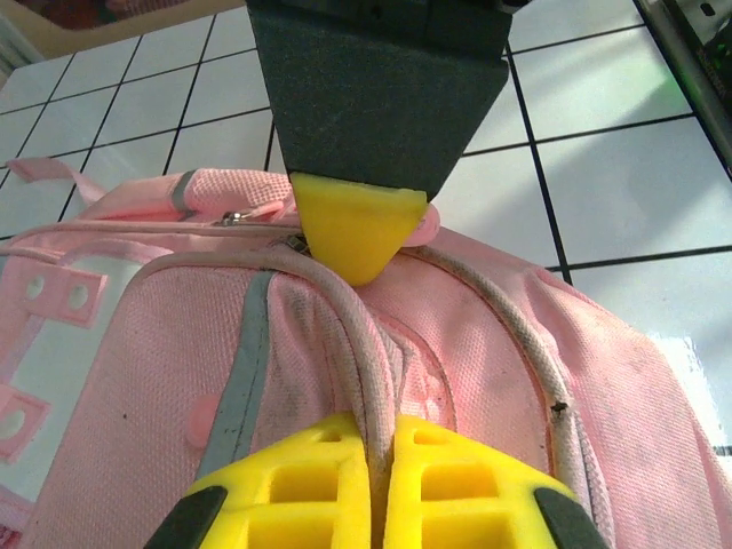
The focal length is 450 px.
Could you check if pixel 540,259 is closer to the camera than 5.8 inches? No
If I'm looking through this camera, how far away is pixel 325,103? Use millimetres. 96 millimetres
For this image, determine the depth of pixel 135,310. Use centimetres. 15.4 centimetres
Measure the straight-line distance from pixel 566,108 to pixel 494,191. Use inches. 3.4 inches
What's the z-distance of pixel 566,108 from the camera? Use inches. 12.4 inches
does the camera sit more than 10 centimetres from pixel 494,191 Yes
